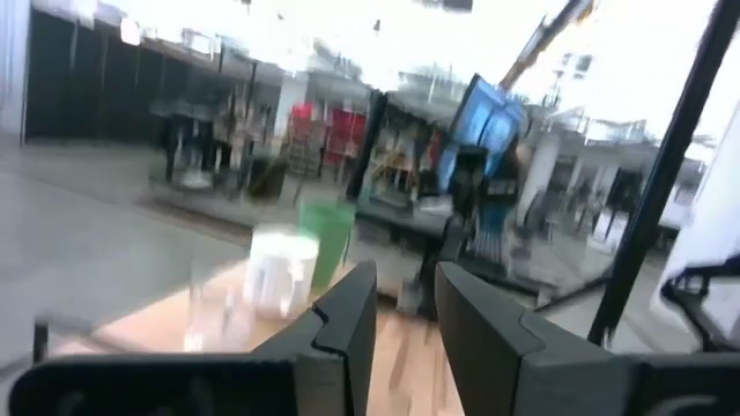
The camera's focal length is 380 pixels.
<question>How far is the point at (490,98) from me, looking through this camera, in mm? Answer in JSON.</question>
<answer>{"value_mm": 1296}</answer>
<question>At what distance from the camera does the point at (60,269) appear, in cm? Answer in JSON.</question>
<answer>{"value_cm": 200.8}</answer>
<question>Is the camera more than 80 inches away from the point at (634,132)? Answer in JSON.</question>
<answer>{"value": true}</answer>
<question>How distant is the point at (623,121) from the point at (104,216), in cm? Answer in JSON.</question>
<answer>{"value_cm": 510.0}</answer>
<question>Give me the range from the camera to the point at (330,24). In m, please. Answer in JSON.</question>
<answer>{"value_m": 4.479}</answer>
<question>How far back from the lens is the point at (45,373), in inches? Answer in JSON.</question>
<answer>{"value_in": 1.4}</answer>
